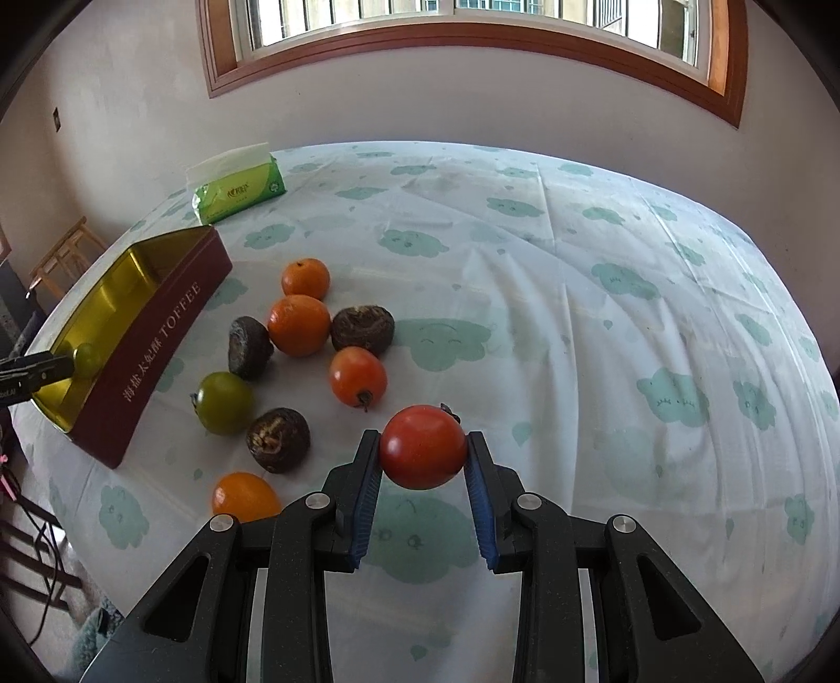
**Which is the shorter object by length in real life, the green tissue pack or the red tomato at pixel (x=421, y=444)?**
red tomato

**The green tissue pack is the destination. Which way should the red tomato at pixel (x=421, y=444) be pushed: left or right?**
left

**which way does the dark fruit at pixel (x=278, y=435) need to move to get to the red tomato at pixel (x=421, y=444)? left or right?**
right

